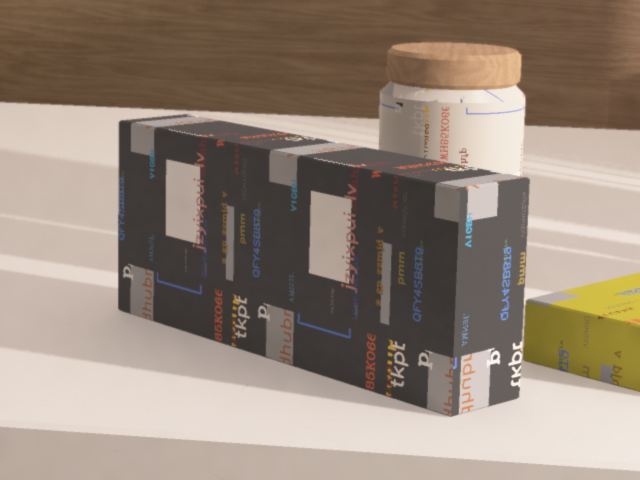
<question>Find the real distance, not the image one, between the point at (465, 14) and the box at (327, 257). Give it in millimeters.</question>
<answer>approximately 2933 millimeters</answer>
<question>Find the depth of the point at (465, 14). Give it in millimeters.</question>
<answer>approximately 3593 millimeters</answer>
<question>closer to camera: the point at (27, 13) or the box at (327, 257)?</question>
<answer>the box at (327, 257)</answer>
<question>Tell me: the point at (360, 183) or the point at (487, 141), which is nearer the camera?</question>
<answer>the point at (360, 183)</answer>
